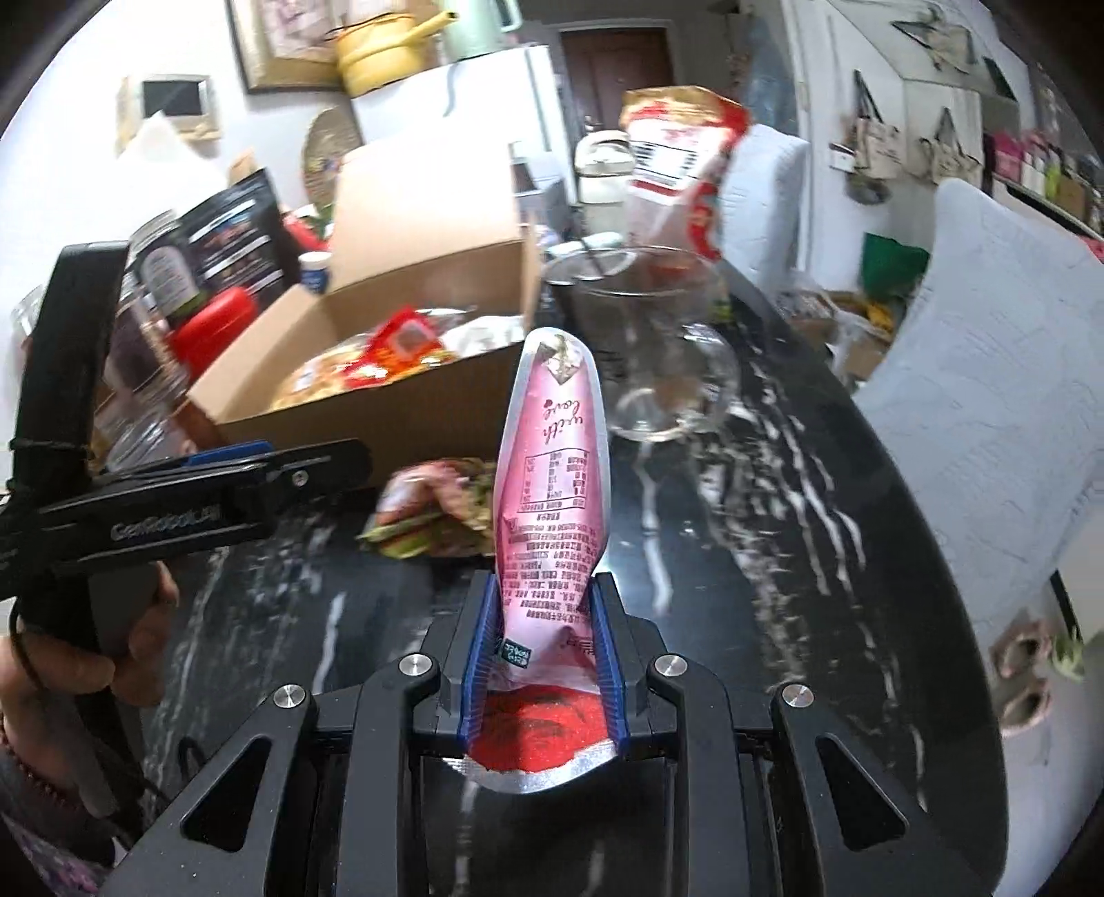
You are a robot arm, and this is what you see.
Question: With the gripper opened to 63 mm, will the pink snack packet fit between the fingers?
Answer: yes

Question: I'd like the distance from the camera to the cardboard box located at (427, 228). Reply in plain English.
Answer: Around 396 mm.

